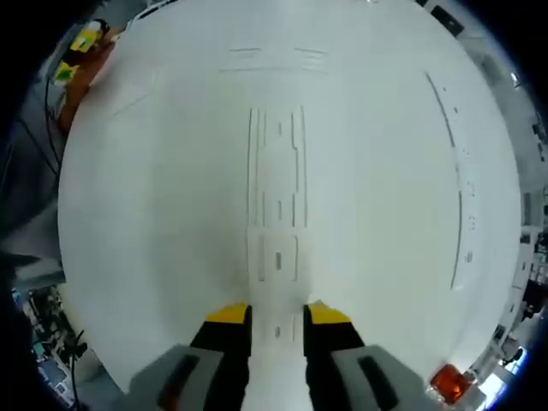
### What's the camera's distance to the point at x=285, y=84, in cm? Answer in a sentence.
In camera coordinates, the point at x=285, y=84 has a depth of 11.7 cm.

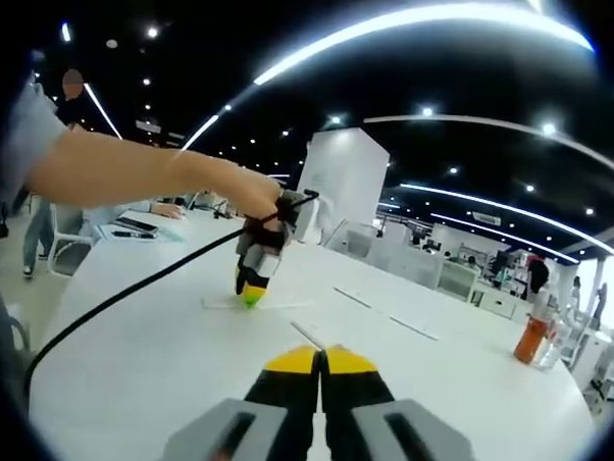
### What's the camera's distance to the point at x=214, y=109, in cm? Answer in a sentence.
In camera coordinates, the point at x=214, y=109 has a depth of 366.0 cm.

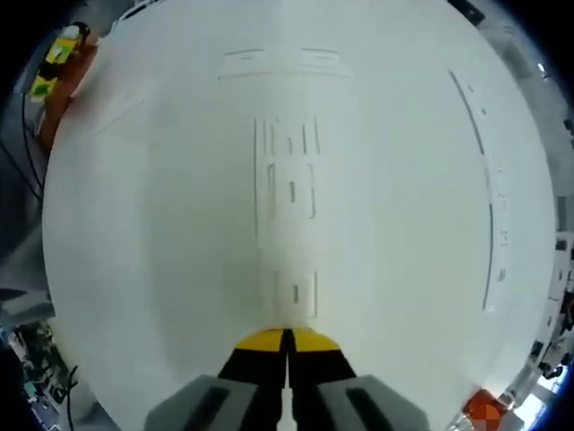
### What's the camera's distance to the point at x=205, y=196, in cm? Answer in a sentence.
In camera coordinates, the point at x=205, y=196 has a depth of 11.5 cm.

